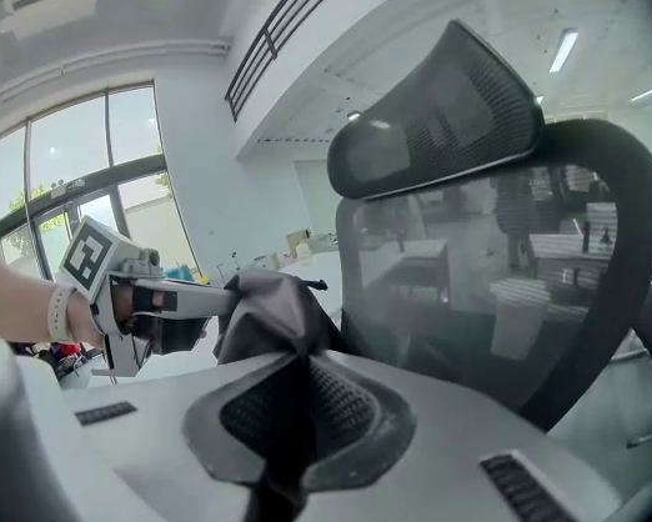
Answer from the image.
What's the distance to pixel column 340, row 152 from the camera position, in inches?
13 inches.

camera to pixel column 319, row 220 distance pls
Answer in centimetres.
433 centimetres.

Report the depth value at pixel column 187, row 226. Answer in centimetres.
257 centimetres.

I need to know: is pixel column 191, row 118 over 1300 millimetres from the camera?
Yes.

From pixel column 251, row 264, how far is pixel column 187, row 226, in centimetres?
124 centimetres.

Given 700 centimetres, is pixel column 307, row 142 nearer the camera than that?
Yes.

